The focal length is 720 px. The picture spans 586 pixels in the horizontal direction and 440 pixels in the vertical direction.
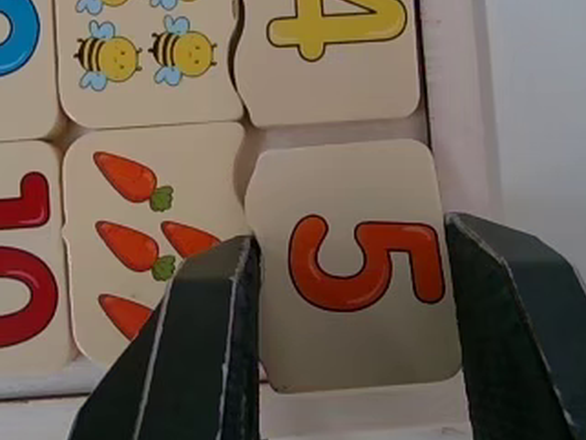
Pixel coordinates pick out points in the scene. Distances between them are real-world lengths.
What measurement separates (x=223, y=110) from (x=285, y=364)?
3.9 centimetres

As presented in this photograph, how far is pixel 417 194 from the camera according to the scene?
10.2cm

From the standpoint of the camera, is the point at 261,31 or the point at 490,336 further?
the point at 261,31

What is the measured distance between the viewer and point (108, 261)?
10.9 centimetres

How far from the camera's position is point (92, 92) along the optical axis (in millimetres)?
108

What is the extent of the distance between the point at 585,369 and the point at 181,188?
64 mm

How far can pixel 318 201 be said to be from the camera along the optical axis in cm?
10.3

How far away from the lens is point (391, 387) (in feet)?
0.361

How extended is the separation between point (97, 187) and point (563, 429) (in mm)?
74

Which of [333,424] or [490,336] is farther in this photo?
[333,424]

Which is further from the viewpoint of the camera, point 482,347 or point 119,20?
point 119,20

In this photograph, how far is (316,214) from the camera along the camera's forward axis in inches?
4.03

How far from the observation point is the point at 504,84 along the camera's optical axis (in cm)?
11.1

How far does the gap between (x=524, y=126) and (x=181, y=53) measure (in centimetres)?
5.4

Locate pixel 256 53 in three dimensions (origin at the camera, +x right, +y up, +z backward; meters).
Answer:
(-0.006, 0.025, -0.108)

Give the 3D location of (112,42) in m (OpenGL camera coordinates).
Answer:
(-0.028, 0.027, -0.108)

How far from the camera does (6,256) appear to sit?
0.357 feet

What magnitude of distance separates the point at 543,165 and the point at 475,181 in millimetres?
11

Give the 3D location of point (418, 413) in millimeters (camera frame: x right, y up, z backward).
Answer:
(19, -30, -110)

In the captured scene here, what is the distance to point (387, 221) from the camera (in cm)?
10.2
